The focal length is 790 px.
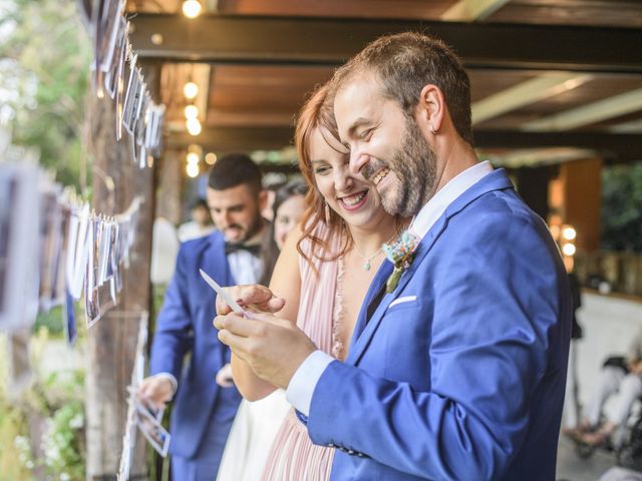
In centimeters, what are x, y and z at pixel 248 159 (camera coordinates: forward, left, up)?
(355, 33, 36)

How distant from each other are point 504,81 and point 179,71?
3368 millimetres

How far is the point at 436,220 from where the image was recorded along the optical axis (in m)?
1.46

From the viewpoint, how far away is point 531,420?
1.38m

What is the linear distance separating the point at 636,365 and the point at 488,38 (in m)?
3.84

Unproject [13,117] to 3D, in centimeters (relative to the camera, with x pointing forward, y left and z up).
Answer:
(125, 49, 19)

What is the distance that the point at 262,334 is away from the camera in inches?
53.5

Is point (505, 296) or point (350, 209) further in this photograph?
point (350, 209)

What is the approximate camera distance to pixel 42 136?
1517 millimetres

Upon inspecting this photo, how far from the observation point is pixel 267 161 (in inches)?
534

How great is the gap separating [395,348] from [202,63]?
2.75 meters

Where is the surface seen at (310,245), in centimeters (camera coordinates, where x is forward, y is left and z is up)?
(214, 3, -1)

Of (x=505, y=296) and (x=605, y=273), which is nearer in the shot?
(x=505, y=296)

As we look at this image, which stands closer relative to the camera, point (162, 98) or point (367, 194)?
point (367, 194)

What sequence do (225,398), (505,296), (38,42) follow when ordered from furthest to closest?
(38,42) > (225,398) > (505,296)

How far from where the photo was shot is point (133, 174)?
124 inches

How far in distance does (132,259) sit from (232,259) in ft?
2.16

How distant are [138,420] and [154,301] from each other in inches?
124

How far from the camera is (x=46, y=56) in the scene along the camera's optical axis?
4.75 m

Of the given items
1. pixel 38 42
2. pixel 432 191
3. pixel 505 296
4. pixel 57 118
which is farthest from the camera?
pixel 38 42

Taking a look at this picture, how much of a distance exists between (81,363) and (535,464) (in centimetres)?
426

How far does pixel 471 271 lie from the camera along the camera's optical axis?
4.20 feet

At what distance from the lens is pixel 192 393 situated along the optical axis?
327cm
